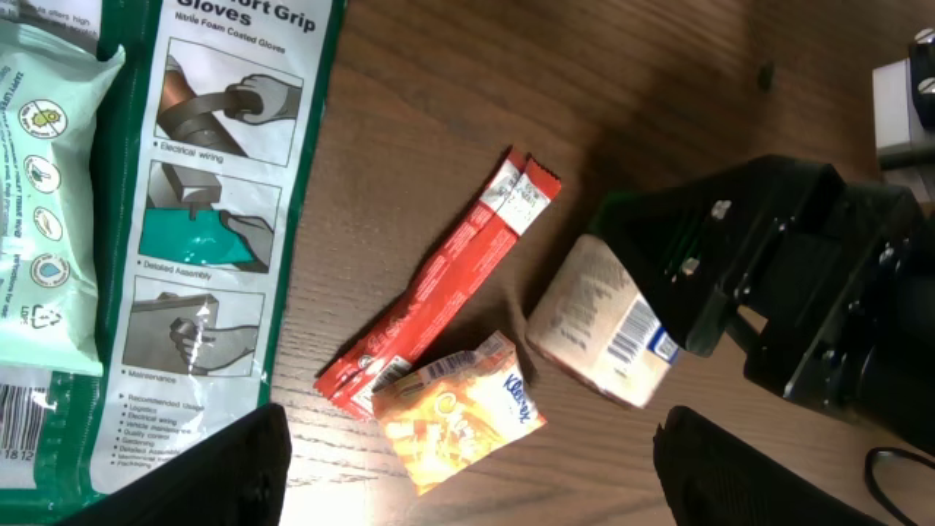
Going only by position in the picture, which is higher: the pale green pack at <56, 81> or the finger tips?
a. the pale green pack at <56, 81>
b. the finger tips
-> a
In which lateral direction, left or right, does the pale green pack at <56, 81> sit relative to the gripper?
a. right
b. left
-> b
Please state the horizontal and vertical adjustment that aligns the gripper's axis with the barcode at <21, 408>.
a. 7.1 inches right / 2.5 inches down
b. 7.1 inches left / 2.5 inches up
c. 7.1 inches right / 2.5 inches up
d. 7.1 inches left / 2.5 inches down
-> d
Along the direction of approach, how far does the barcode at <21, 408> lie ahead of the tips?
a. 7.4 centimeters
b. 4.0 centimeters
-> a
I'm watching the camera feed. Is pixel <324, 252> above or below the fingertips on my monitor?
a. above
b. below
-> a
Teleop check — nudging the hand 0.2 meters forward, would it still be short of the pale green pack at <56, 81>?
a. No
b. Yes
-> a
